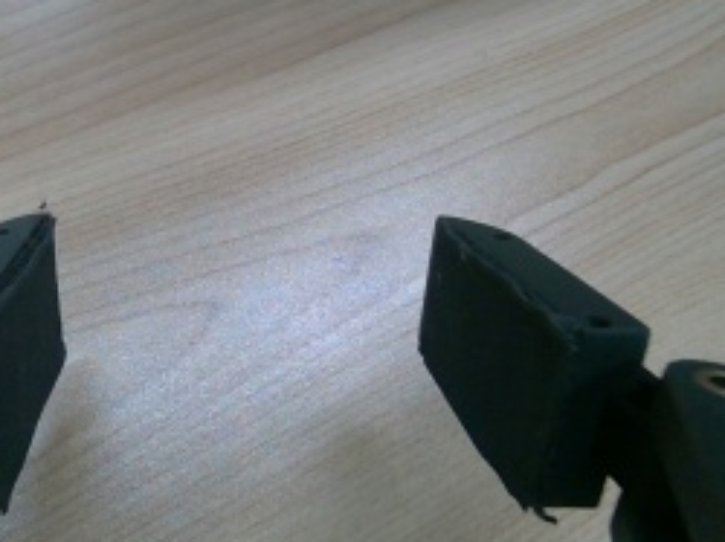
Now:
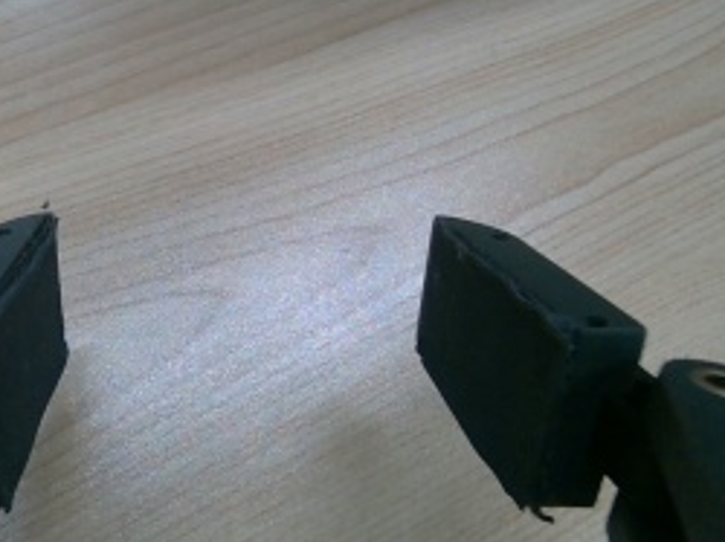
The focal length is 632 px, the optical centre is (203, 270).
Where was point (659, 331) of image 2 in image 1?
[657, 333]
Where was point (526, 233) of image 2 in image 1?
[523, 235]
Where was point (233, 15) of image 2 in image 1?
[225, 27]
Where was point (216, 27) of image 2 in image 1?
[207, 39]
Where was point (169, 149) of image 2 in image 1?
[162, 162]
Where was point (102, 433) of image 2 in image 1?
[97, 447]
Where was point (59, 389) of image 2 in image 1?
[55, 400]
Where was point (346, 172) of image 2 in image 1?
[338, 181]
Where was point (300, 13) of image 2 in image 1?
[291, 22]
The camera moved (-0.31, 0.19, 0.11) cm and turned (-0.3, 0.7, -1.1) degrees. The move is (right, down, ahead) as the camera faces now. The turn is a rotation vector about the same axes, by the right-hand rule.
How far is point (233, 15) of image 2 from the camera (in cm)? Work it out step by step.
Same point in image 1: (225, 27)
Lens distortion: small
With the camera's turn undone = (225, 27) rotated by (0.3, -0.7, 1.1) degrees = (222, 24)
Parallax in x = 222 - 233 = -11 px
Pixels from centre = 222 - 203 = 19 px
Depth = (focal length * move right - pixels from centre * move ahead) / parallax = (632 * (-0.31) - 19 * 0.11) / (-11) = (-195.92 - 2.09) / (-11) = -198.01 / (-11) = 18.0 cm
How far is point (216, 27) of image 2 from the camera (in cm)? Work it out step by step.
Same point in image 1: (207, 39)
Lens distortion: small
With the camera's turn undone = (207, 39) rotated by (0.3, -0.7, 1.1) degrees = (204, 35)
Parallax in x = 204 - 216 = -12 px
Pixels from centre = 204 - 203 = 1 px
Depth = (focal length * move right - pixels from centre * move ahead) / parallax = (632 * (-0.31) - 1 * 0.11) / (-12) = (-195.92 - 0.11) / (-12) = -196.03 / (-12) = 16.3 cm
